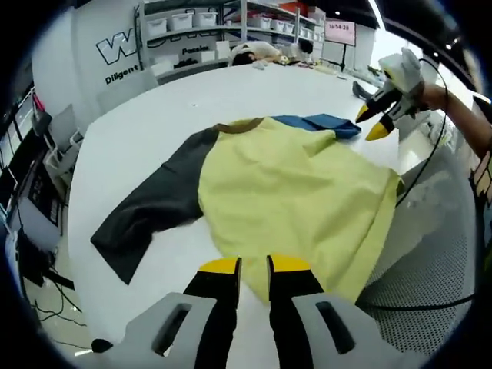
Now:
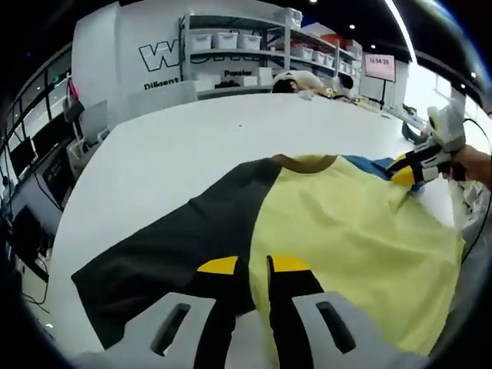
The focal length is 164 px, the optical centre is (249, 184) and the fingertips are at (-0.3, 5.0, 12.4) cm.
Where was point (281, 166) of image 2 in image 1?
[219, 131]
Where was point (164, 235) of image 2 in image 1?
[148, 188]
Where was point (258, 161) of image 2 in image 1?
[203, 131]
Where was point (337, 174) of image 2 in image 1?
[264, 131]
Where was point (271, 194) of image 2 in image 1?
[213, 150]
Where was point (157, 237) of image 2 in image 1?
[144, 191]
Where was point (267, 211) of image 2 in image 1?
[209, 160]
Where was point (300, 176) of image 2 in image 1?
[234, 136]
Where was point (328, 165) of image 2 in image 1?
[256, 125]
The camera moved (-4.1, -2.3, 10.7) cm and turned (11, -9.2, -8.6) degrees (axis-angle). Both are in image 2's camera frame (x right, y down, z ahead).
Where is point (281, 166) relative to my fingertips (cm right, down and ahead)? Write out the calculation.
Match in image 1: (219, 131)
Lens distortion: too large to triangulate
Depth by eye ~ 22.7 cm
Right of the camera = (x - centre x) * depth / focal length = (281 - 249) * 22.7 / 164 = 4.4 cm
Down from the camera = (y - centre y) * depth / focal length = (166 - 184) * 22.7 / 164 = -2.5 cm
Offset = (right, down, depth) - fingertips = (4.4, -2.5, 22.7) - (-0.3, 5.0, 12.4) = (4.7, -7.5, 10.3) cm
Between the fingers? no
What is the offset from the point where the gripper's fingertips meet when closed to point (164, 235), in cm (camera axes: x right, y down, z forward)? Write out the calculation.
Match in image 1: (148, 188)
Lens distortion: too large to triangulate
Depth by eye ~ 15.4 cm
Right of the camera ~ -9.3 cm
Down from the camera ~ 5.6 cm
Offset = (right, down, depth) - fingertips = (-9.3, 5.6, 15.4) - (-0.3, 5.0, 12.4) = (-9.0, 0.6, 3.0) cm
Between the fingers? no
